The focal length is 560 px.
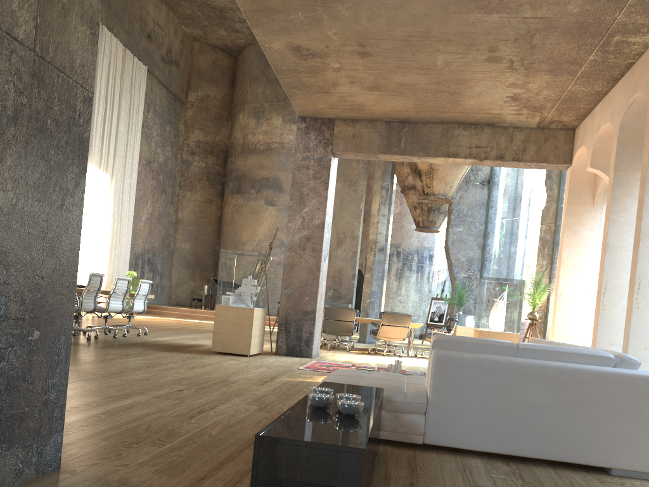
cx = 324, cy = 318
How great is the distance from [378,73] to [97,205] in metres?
12.9

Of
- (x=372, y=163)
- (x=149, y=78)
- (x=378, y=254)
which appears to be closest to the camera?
(x=378, y=254)

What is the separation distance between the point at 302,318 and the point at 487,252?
58.2 ft

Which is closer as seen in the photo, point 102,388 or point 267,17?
point 102,388

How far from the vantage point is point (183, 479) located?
2.46 metres

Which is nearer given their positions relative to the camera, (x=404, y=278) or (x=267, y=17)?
(x=267, y=17)

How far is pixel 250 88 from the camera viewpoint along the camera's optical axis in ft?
76.3

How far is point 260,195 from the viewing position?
22.9 meters

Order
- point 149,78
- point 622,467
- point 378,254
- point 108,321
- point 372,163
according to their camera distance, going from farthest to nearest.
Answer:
point 372,163 → point 149,78 → point 378,254 → point 108,321 → point 622,467

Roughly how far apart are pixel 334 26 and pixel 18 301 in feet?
16.9

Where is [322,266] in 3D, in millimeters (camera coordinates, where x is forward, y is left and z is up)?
(9045, 36, 858)

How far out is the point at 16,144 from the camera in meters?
1.99

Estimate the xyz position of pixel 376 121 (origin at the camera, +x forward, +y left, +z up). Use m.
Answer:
(8.79, -0.82, 3.11)

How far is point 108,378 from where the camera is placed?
4.99 m

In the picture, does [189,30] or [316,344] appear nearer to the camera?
[316,344]

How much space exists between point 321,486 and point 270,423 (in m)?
0.33

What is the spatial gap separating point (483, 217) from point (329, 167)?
23.7 ft

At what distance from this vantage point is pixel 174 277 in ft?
77.8

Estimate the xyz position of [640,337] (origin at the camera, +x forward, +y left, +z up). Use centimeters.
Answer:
(557, -316, -18)

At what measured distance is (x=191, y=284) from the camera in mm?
24078

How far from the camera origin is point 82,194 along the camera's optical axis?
240cm

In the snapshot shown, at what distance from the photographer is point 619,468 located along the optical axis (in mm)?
3249

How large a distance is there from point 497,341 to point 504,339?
5.29 m
